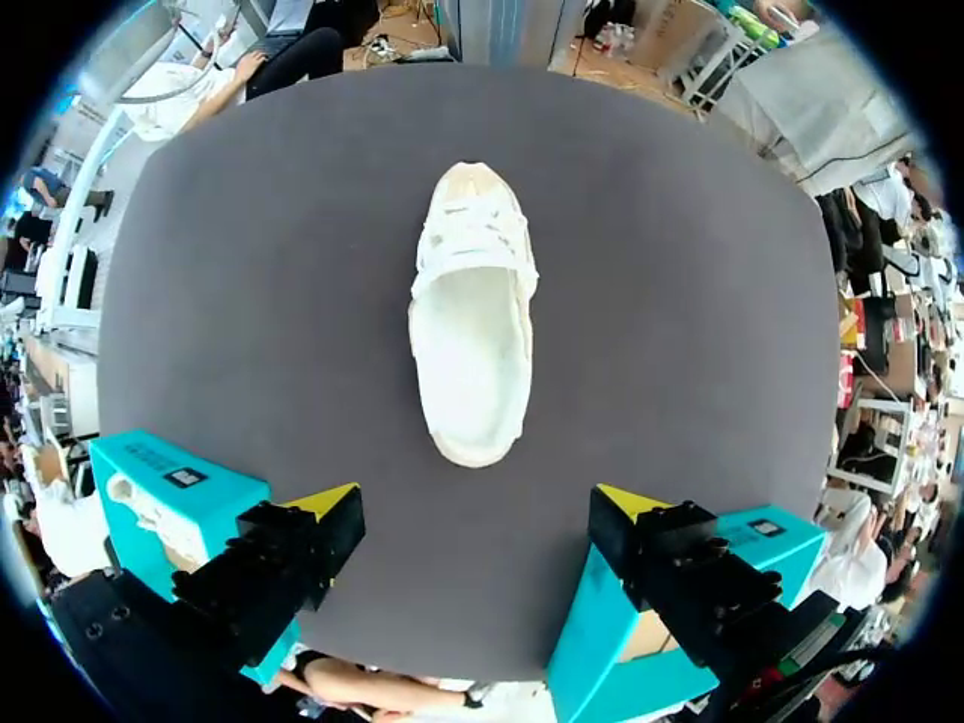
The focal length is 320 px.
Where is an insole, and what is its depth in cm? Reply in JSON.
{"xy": [473, 413], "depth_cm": 23.9}
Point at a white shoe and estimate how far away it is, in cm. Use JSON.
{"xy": [490, 229], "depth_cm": 22.0}
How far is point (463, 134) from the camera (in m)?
0.323
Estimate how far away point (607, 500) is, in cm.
8.8
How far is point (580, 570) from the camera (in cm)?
32.8
